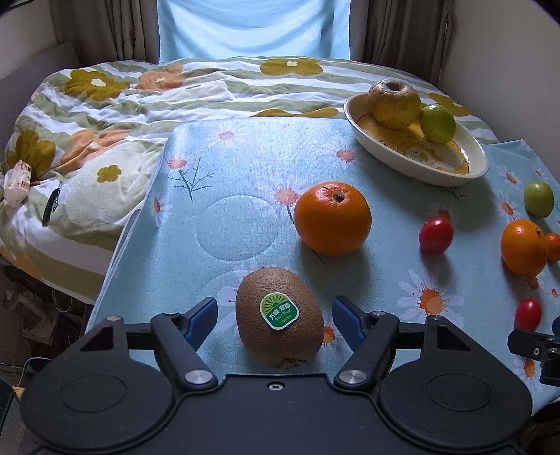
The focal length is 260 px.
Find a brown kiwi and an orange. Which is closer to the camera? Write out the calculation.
Brown kiwi: at (279, 316), depth ≈ 13.2 cm
Orange: at (332, 218), depth ≈ 16.8 cm
Compare the depths: 13.2 < 16.8
Answer: brown kiwi
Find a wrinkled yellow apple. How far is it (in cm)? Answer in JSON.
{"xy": [394, 98], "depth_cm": 25.6}
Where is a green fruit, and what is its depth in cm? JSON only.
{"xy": [438, 123], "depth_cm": 25.7}
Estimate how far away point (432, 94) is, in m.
0.865
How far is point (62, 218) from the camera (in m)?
0.467
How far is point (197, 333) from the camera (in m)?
0.114
